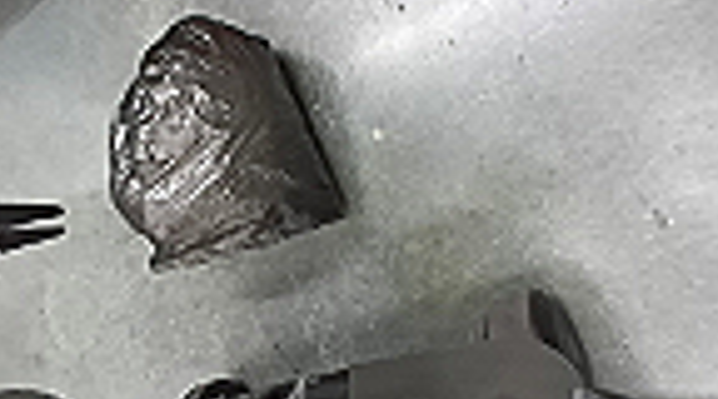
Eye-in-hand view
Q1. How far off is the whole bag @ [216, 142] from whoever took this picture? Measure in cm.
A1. Estimated at 56.9 centimeters.

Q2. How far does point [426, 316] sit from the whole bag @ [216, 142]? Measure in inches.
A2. ~14.6 inches

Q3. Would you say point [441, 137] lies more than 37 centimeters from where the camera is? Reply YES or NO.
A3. YES

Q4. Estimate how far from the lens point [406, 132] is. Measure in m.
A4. Point [406, 132] sits about 0.626 meters away.

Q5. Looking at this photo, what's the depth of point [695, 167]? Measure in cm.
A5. 46.2 centimeters, roughly.

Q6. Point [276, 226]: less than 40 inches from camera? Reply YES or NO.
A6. YES

